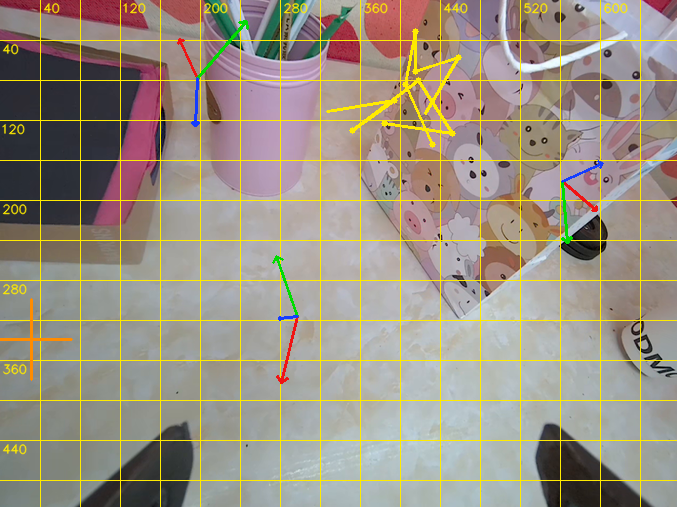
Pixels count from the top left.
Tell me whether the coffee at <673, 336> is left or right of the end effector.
right
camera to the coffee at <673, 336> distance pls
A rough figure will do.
about 381mm
